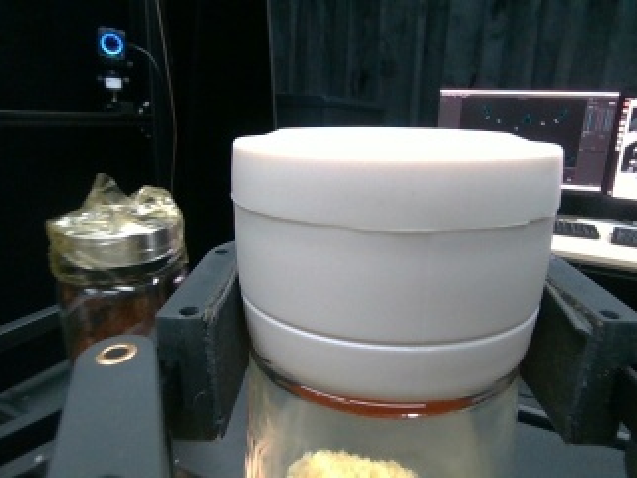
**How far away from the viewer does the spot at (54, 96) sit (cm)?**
Roughly 108.3 cm.

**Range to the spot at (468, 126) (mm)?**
Maybe 2149 mm.

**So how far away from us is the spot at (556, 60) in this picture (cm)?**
Close to 225.4 cm.

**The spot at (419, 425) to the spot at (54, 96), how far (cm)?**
~126.7 cm

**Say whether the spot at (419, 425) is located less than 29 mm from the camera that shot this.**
No.

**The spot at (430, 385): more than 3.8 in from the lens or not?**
No.

